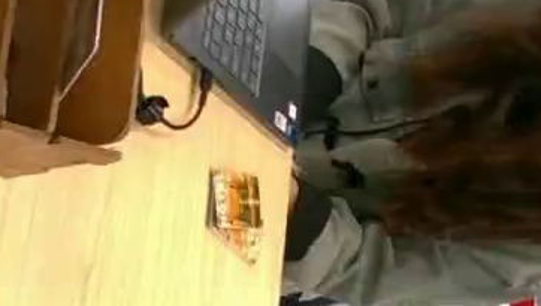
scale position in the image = No scale visible
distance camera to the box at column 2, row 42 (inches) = 10.2
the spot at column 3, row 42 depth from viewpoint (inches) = 10.2
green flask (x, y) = No green flask visible
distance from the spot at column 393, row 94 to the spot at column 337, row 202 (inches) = 6.2
